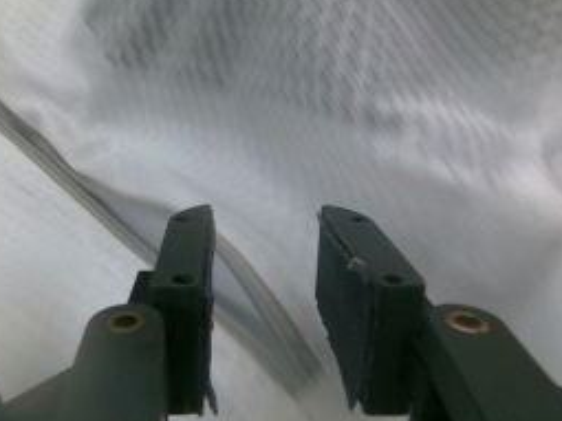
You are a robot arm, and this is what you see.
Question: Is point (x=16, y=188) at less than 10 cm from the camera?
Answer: No

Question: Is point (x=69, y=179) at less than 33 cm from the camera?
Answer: Yes

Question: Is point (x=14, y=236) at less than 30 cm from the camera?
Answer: Yes

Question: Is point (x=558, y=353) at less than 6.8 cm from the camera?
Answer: No

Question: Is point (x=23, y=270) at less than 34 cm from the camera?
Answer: Yes

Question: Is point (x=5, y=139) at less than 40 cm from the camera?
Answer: Yes

